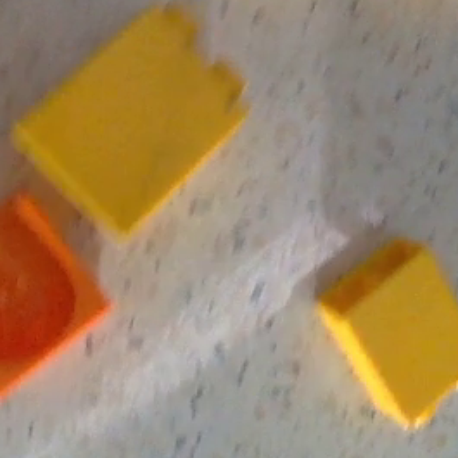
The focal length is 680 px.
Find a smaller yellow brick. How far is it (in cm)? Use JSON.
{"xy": [405, 327], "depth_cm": 17.5}
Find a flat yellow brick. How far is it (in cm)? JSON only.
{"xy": [128, 120], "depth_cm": 13.4}
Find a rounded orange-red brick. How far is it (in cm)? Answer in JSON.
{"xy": [7, 294], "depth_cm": 14.3}
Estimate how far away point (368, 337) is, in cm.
17.2
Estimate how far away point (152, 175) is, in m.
0.136
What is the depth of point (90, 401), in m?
0.166
